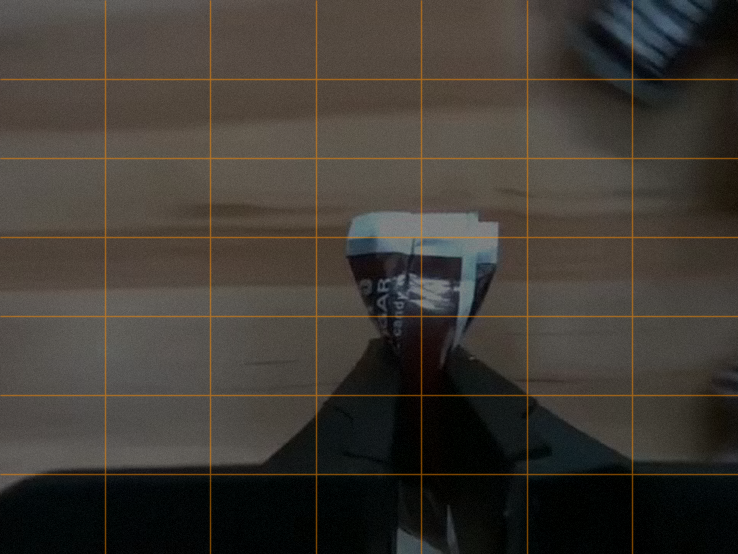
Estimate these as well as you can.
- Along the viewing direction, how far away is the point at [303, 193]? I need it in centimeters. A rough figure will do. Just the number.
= 13
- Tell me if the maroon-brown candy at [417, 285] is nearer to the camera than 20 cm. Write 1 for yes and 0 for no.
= 1
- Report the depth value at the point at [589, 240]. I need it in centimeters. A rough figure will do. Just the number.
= 12
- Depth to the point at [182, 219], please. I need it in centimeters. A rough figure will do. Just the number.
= 14
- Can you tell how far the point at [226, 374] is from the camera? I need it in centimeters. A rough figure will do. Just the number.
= 13
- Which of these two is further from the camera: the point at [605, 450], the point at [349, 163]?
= point at [349, 163]
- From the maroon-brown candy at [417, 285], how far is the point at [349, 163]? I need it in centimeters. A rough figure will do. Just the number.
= 5
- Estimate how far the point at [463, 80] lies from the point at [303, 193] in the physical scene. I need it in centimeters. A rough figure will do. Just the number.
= 5
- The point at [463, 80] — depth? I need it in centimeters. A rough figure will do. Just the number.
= 13
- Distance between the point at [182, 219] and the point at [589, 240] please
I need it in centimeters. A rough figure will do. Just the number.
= 11
